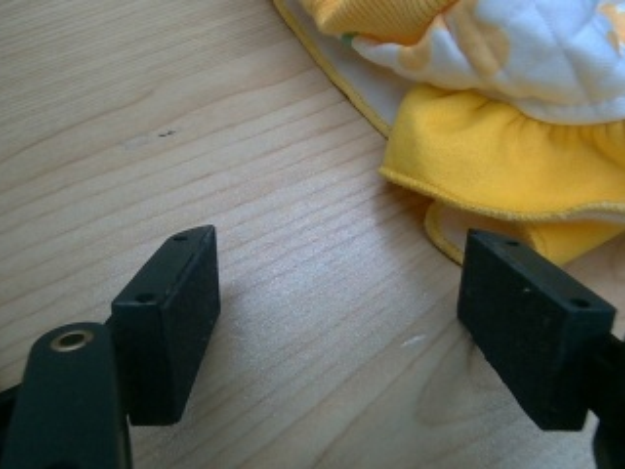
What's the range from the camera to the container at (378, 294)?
Not in view.

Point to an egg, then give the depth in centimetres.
Not visible.

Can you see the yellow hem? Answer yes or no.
Yes.

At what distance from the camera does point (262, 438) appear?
9.2 centimeters.

